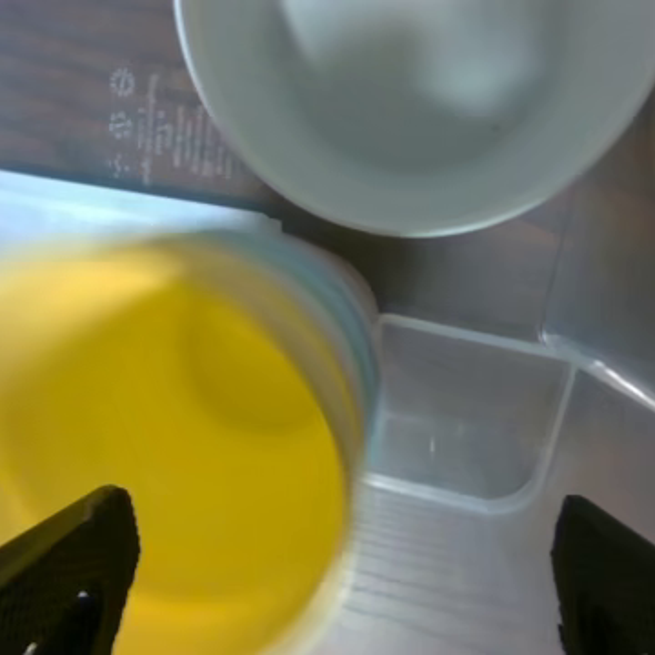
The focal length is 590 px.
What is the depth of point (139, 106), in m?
0.217
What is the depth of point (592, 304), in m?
0.218
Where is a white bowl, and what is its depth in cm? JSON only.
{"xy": [417, 111], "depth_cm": 19.0}
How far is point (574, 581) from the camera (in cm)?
8.4
